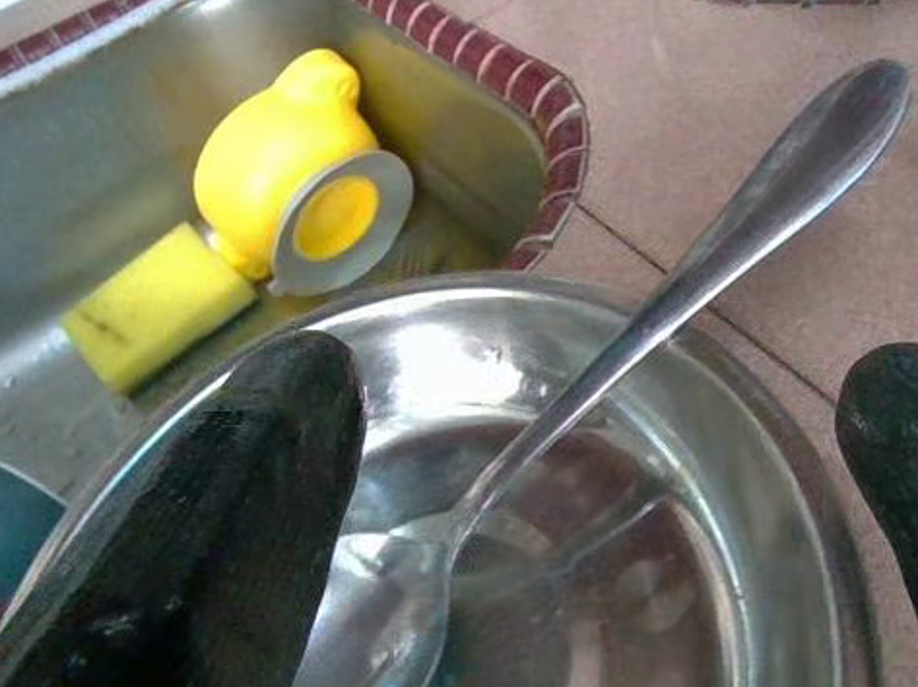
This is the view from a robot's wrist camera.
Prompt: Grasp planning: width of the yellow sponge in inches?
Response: The width of the yellow sponge is 3.4 inches.

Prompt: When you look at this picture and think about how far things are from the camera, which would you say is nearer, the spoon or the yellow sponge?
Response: Looking at the spoon and the yellow sponge, the camera sits closer to the spoon.

